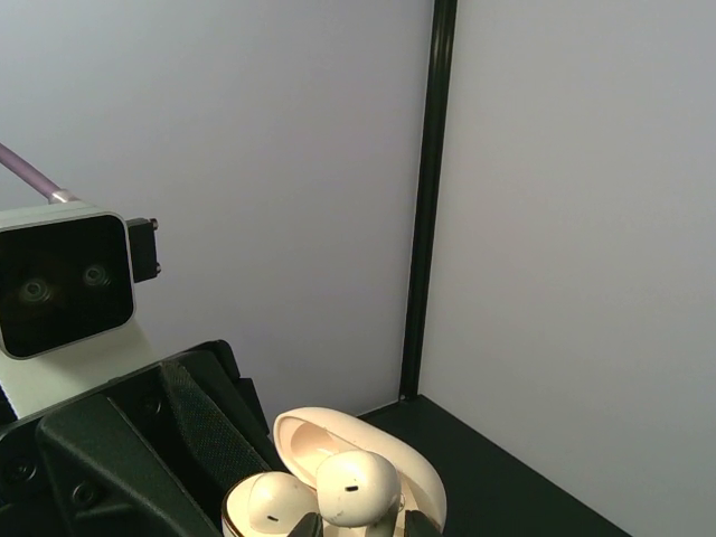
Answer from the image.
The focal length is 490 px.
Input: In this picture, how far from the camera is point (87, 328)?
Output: It's about 162 mm away.
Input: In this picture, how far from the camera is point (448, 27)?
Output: It's about 833 mm away.
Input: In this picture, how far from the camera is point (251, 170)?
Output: It's about 720 mm away.
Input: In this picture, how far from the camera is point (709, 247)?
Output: It's about 571 mm away.
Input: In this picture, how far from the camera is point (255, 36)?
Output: It's about 675 mm away.
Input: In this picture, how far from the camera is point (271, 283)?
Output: It's about 789 mm away.
